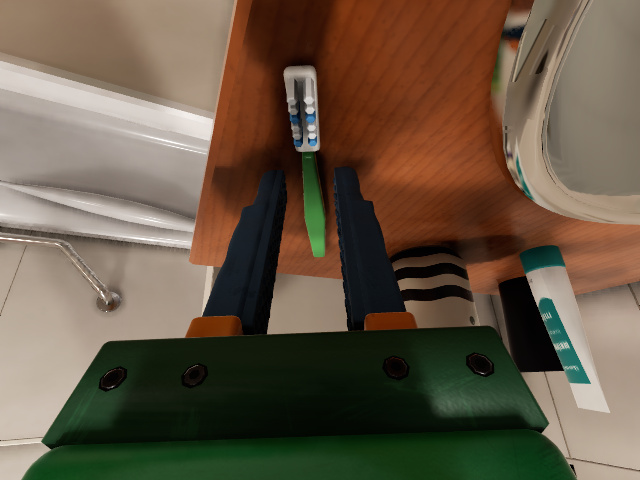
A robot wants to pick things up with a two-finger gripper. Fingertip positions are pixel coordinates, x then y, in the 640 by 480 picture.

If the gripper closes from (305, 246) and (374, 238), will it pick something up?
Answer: No

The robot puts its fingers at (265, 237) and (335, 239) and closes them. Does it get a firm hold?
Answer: No

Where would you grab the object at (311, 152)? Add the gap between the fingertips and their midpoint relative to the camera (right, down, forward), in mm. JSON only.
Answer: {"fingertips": [[284, 196], [340, 193]], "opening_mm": 35, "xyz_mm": [-5, -28, 192]}

